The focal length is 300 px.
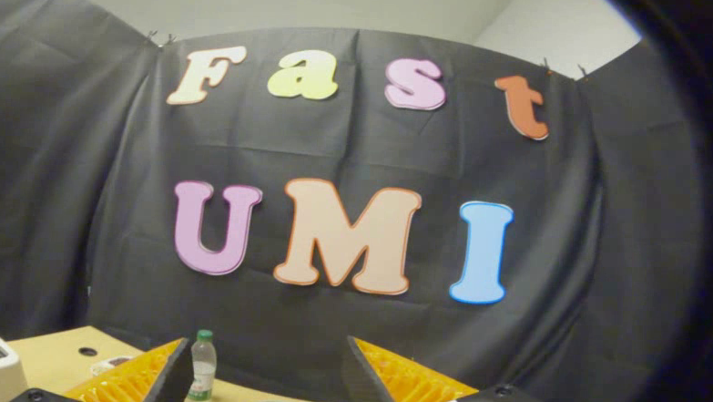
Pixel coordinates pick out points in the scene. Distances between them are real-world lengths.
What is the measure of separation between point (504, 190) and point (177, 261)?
0.953 m

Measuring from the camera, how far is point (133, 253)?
0.736 meters

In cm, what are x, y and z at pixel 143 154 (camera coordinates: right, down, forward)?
(-70.1, -20.3, 81.3)

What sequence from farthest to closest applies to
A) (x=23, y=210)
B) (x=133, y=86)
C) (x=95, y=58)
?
(x=133, y=86), (x=95, y=58), (x=23, y=210)

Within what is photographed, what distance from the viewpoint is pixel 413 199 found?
0.742 metres

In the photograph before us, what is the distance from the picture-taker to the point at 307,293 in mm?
708

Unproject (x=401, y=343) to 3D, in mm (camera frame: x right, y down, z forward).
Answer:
(135, 404, 680)

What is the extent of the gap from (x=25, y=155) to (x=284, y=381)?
1.127 meters

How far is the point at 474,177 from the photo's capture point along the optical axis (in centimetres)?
75.8

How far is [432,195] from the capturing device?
75.0 centimetres

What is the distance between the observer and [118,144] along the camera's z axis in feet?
2.707

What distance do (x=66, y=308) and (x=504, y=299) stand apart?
1386mm

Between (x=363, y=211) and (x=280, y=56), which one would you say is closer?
(x=363, y=211)

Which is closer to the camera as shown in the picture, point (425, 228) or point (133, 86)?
point (425, 228)

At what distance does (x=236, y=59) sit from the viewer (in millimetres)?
869

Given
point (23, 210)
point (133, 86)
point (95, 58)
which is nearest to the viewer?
point (23, 210)

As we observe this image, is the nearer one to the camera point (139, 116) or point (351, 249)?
point (351, 249)

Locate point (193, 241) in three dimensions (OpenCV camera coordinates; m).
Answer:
(-0.453, 0.126, 0.739)

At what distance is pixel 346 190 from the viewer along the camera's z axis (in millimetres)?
756

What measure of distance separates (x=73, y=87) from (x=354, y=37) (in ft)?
3.271

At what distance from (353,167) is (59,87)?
1039 millimetres

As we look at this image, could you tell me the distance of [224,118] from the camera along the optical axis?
811 millimetres

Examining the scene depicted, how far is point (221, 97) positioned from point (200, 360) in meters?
0.850
